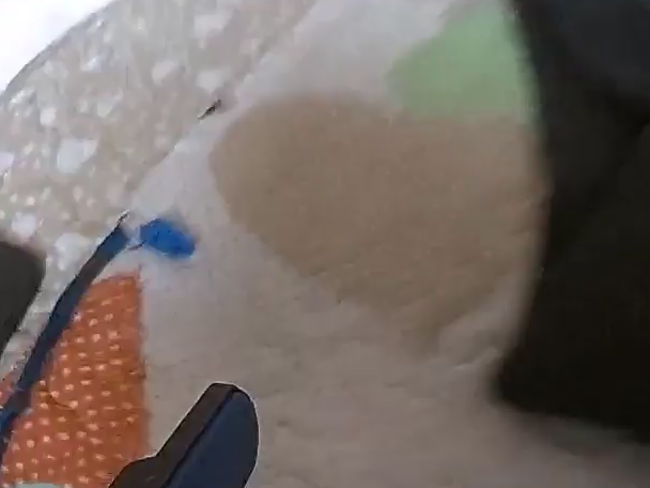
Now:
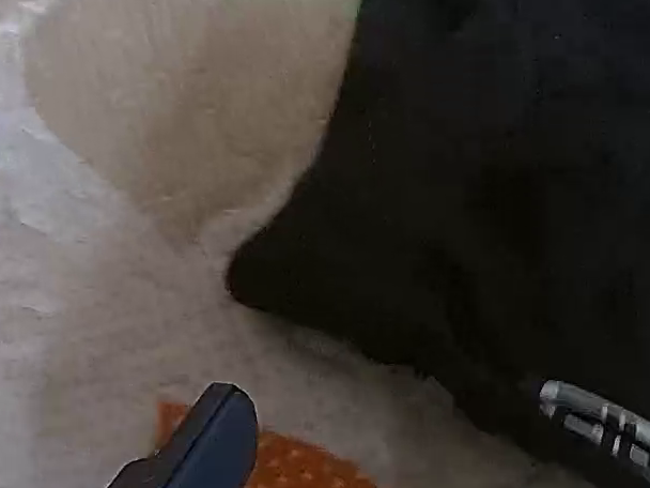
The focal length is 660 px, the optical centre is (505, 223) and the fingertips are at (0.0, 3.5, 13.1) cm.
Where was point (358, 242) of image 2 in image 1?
[597, 337]
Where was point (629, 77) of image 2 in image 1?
out of view
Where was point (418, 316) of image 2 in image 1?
out of view
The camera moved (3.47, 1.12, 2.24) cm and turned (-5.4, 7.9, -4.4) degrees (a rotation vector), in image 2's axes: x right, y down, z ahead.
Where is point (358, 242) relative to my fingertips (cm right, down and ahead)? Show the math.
Match in image 1: (597, 337)
Lens distortion: small
With the camera's turn undone = (597, 337) rotated by (5.4, -7.9, 4.4) degrees = (498, 276)
Shift in x = 498 - 358 = 140 px
Pixels from centre = 498 - 505 = -7 px
Depth = (focal length * move right - pixels from centre * move ahead) / shift = (660 * 3.47 - (-7) * 2.24) / 140 = (2290.2 - (-15.68)) / 140 = 2305.88 / 140 = 16.5 cm
Right of the camera = (x - centre x) * depth / focal length = (358 - 505) * 16.5 / 660 = -3.7 cm
Down from the camera = (y - centre y) * depth / focal length = (242 - 223) * 16.5 / 660 = 0.5 cm
Offset = (right, down, depth) - fingertips = (-3.7, 0.5, 16.5) - (0.0, 3.5, 13.1) = (-3.7, -3.0, 3.4) cm
If I closed now, would that point be between the fingertips? no
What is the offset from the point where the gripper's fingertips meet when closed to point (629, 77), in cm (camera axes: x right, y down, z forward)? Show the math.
Match in image 1: out of view, so can't triangulate
Depth ~ 22.3 cm
Right of the camera ~ 4.3 cm
Down from the camera ~ -5.1 cm
Offset = (right, down, depth) - fingertips = (4.3, -5.1, 22.3) - (0.0, 3.5, 13.1) = (4.3, -8.6, 9.2) cm
If I closed now, would that point be between the fingertips? no
